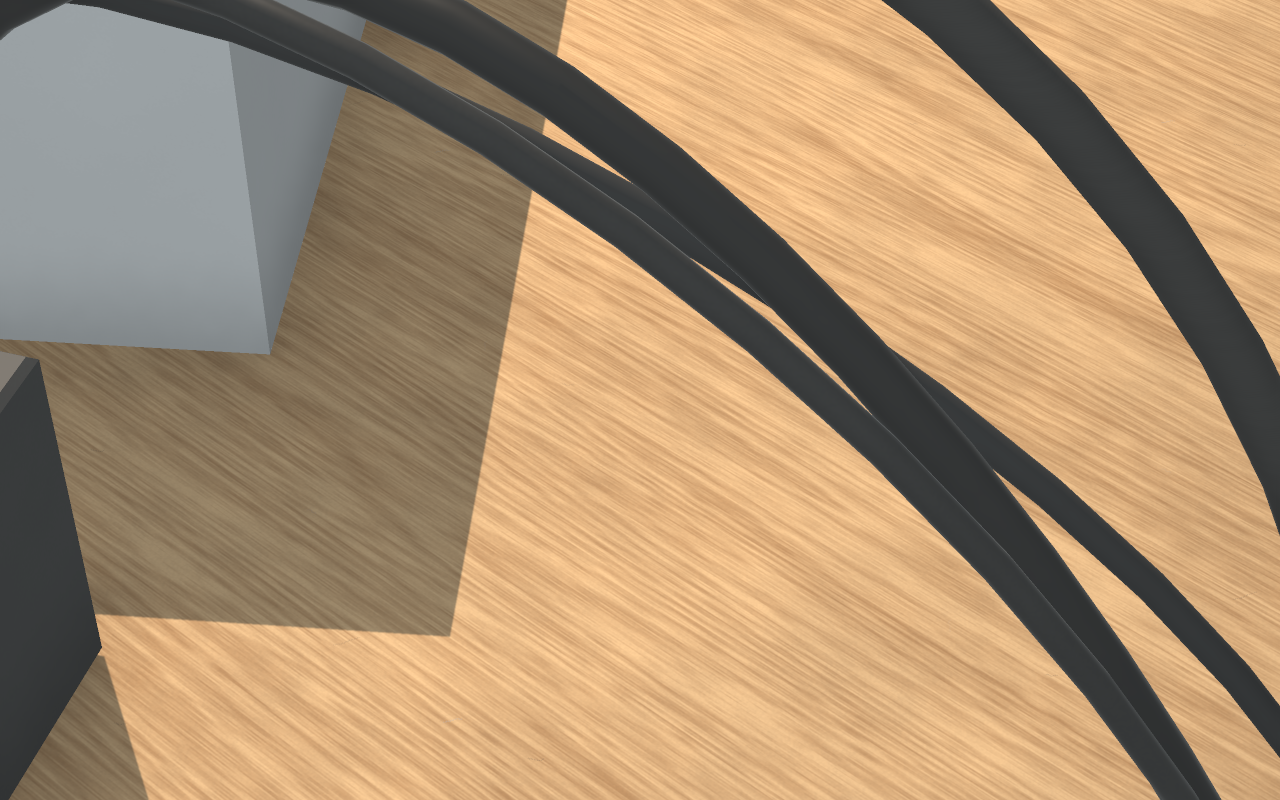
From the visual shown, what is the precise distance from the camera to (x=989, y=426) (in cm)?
44.9

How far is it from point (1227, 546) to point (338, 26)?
330 mm

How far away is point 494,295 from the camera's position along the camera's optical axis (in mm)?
744

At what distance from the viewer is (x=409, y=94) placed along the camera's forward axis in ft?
1.126

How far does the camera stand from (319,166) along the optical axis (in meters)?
0.783

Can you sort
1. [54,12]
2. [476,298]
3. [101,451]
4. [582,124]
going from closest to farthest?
1. [582,124]
2. [54,12]
3. [101,451]
4. [476,298]

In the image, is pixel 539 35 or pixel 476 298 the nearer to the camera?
pixel 476 298

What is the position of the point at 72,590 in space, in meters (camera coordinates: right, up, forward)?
(-0.141, -0.047, 0.613)

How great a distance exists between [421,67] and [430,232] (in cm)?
8.8

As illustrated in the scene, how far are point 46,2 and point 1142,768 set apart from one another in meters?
0.228

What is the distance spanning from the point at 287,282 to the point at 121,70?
0.344 ft

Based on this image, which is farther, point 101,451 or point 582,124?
point 101,451

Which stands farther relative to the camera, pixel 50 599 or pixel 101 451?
pixel 101 451

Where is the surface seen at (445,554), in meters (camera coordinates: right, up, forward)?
(-0.052, -0.042, 0.665)

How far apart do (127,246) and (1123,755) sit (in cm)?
30.8

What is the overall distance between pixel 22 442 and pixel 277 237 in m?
0.169

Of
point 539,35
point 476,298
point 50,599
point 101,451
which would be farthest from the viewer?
point 539,35

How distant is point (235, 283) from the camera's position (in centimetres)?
70.6

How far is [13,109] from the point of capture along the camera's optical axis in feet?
2.199

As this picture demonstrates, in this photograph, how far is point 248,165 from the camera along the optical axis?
0.681m

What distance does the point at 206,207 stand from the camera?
0.688 m

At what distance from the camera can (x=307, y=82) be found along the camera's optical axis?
2.480 ft

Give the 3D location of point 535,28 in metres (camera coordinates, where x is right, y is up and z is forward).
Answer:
(-0.036, 0.127, 0.847)
